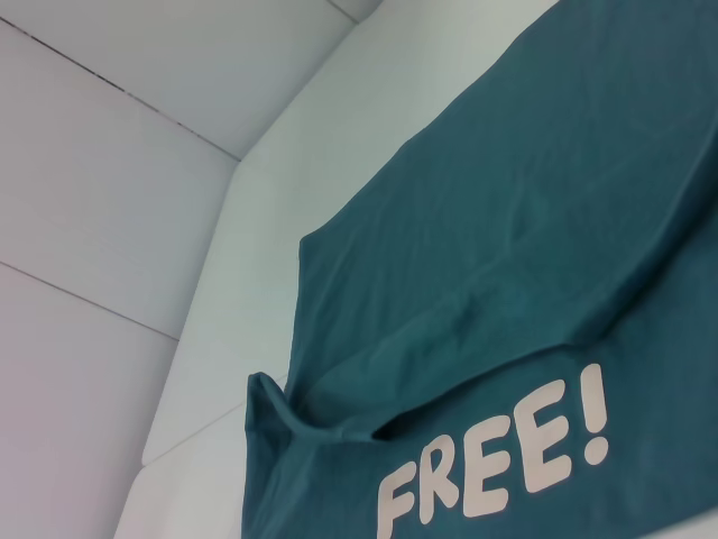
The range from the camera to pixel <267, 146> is 117.8 cm.
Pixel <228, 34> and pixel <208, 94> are 13.0 cm apart.
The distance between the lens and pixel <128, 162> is 115.2 cm.
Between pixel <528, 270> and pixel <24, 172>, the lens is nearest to pixel <528, 270>.
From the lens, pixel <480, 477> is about 37.0 cm away.
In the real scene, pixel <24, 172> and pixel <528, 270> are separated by 88.3 cm, point to point.
